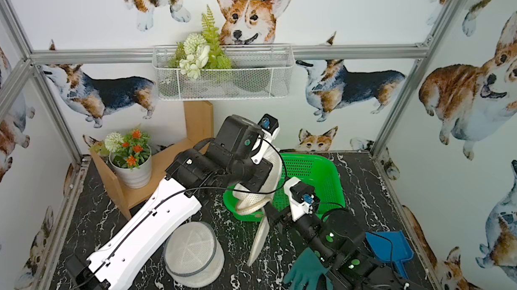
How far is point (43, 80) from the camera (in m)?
0.992
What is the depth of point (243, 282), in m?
0.912
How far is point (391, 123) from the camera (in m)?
1.141
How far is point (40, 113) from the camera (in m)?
1.027
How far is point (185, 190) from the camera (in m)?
0.471
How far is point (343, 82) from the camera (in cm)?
105.6
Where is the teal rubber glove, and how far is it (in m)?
(304, 273), 0.909 m
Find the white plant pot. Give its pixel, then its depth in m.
(134, 178), 0.989 m
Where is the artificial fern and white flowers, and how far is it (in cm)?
(197, 52), 80.9 cm
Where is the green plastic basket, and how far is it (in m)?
(323, 176), 1.087 m
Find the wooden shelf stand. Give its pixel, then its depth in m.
(199, 128), 1.062 m
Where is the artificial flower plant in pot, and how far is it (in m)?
(129, 154), 0.942 m
